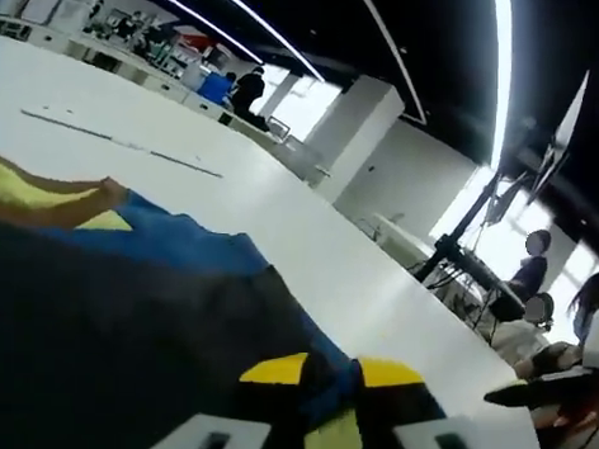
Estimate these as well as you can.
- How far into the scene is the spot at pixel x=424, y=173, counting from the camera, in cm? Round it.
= 434
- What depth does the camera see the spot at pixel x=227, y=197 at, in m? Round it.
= 0.30
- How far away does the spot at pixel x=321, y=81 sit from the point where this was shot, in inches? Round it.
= 200
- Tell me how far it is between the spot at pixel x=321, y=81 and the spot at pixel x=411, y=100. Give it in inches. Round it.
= 81
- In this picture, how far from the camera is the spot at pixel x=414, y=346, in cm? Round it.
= 24
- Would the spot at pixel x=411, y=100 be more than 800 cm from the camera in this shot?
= nope
